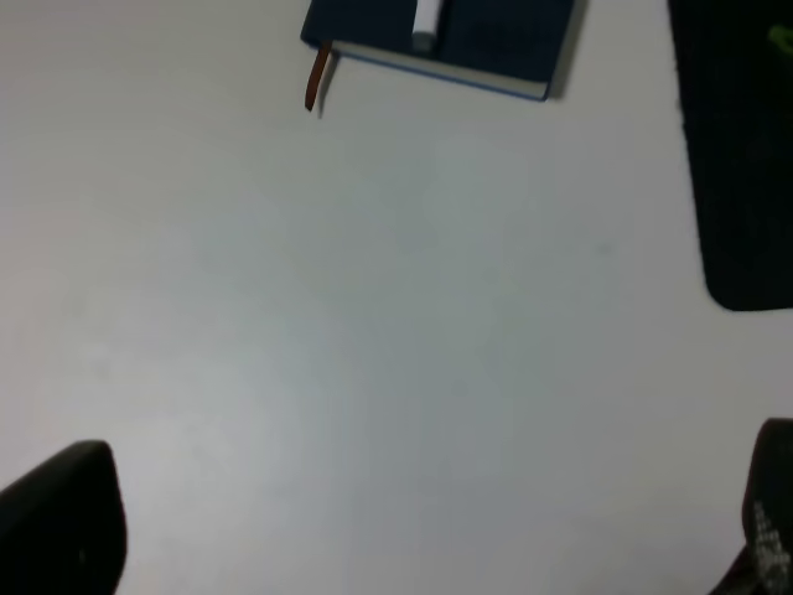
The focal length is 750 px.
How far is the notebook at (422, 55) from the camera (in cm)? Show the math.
Physical size ≈ 14.5 cm
Edges: (317, 55), (561, 55)
Size in the image = 561 - 317 = 244 px
Depth = focal length · physical size / size in the image = 750 · 14.5 / 244 = 44.6 cm
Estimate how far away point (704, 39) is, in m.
0.447
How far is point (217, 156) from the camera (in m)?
0.466
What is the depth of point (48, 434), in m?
0.435
